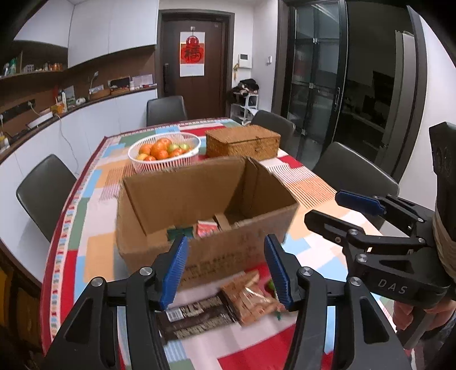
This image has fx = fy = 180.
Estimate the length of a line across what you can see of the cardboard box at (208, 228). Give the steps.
Physical size ≈ 19.0 cm
Endpoints: (194, 164), (219, 278)
Size in pixels = √((219 − 194)² + (278 − 164)²) = 117 px
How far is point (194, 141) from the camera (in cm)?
61.1
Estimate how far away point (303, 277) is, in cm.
7.1
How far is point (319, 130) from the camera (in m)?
1.402
